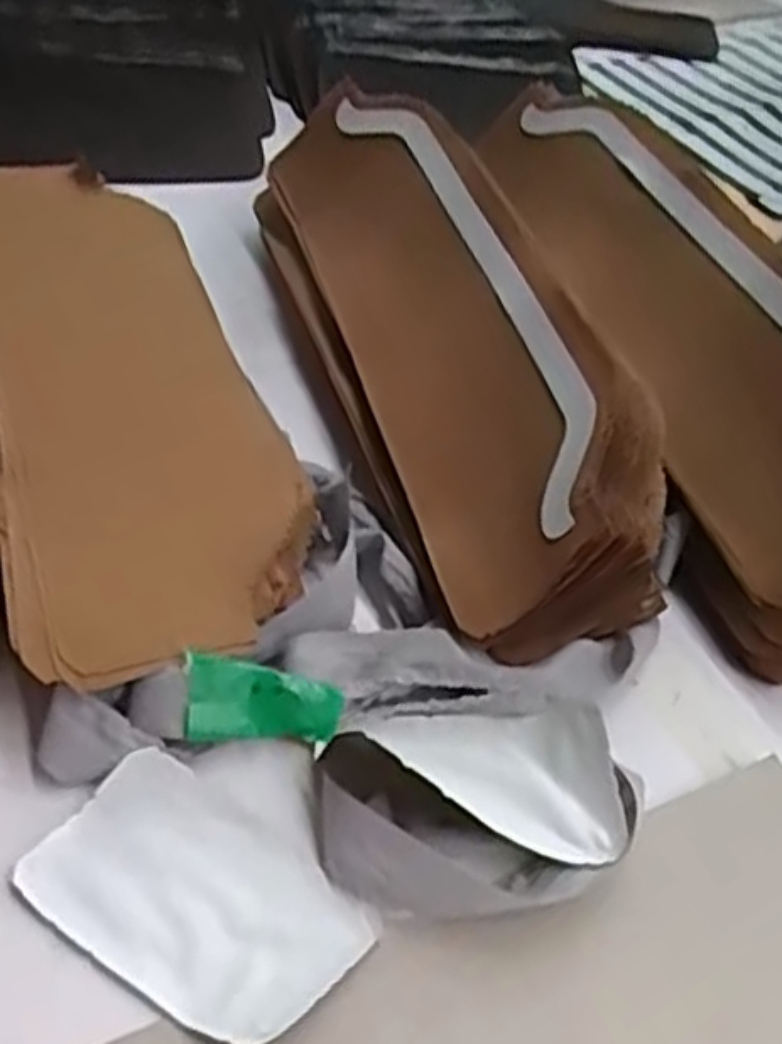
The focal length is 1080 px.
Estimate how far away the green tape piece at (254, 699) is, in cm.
42.7
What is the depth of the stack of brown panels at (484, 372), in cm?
56.3
